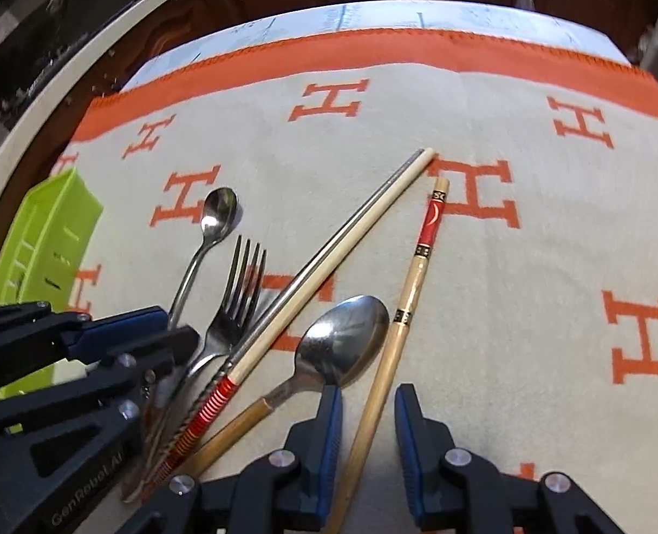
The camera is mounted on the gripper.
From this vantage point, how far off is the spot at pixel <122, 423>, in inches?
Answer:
3.1 in
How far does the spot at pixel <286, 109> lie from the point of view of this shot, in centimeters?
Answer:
21.6 cm
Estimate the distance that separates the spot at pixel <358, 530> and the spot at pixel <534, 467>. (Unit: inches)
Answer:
3.0 in
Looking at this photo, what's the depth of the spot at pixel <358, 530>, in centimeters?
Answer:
10.0 cm
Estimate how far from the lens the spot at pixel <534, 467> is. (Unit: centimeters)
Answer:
9.3 cm
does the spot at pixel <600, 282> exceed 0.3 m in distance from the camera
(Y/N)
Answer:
N
